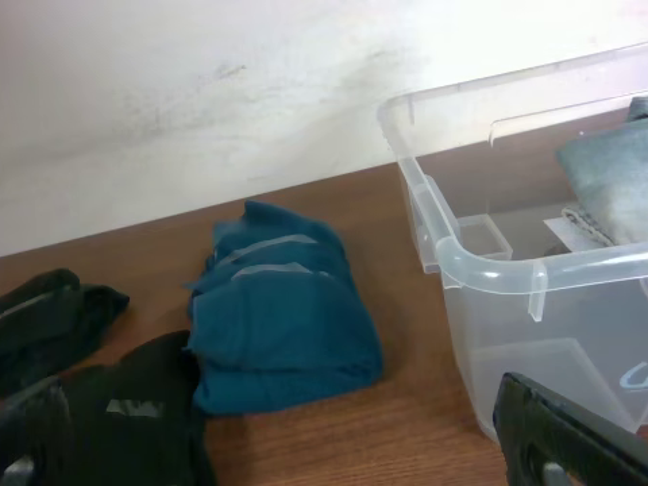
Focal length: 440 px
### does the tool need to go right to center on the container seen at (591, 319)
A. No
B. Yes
B

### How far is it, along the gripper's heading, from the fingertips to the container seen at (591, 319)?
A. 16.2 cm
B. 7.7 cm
B

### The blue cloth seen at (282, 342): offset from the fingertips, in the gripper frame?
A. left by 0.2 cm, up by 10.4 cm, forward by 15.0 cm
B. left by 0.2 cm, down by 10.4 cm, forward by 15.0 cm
B

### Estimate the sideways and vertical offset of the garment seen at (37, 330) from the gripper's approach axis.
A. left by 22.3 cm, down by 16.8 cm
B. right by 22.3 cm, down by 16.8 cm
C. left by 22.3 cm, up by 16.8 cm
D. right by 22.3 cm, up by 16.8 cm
A

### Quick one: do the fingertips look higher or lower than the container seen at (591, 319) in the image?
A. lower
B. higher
A

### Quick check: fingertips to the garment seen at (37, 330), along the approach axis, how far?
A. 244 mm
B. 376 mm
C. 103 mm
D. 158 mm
A

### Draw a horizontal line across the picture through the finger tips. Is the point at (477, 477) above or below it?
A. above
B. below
B

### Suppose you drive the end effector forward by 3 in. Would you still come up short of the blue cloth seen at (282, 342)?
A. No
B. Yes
B

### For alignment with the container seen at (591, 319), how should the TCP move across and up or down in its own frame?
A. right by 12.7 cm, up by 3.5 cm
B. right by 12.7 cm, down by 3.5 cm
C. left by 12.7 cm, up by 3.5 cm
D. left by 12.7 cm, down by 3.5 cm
B

